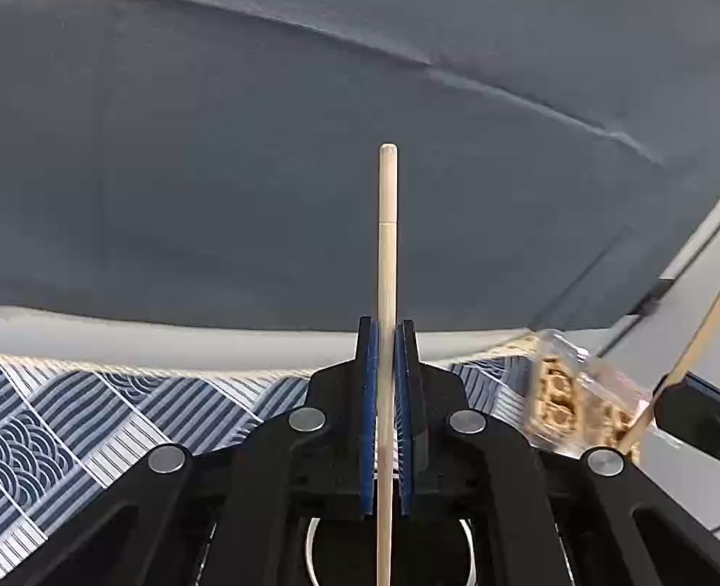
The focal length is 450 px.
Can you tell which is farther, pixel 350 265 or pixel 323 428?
pixel 350 265

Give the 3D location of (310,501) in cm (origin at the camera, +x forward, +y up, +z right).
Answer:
(7.3, -3.7, -0.9)

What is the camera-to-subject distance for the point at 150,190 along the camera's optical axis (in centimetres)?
29.2

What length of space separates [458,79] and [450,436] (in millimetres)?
272

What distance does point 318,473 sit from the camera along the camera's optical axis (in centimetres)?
7.6

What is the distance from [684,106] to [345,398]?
0.485 metres

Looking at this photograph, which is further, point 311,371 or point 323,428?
point 311,371

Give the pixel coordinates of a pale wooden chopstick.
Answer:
(388, 229)

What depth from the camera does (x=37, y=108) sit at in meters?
0.216

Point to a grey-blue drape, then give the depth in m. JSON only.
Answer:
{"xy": [275, 39], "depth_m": 0.231}

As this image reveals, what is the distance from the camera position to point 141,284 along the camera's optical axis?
366mm

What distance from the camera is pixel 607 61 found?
0.966ft

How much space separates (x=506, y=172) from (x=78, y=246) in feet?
1.209

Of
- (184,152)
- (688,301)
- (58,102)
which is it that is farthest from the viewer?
(688,301)

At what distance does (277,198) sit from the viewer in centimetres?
32.8

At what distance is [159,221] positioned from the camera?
316mm

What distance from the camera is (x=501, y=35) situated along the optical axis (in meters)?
0.260

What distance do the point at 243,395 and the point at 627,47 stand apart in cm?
47.0

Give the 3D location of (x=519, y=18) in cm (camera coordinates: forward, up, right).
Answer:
(25.2, 18.5, 11.0)
